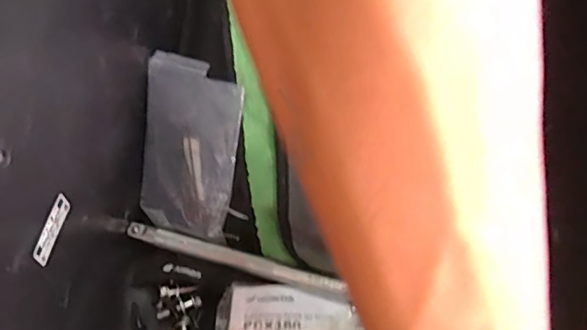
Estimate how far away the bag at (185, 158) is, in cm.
39.6
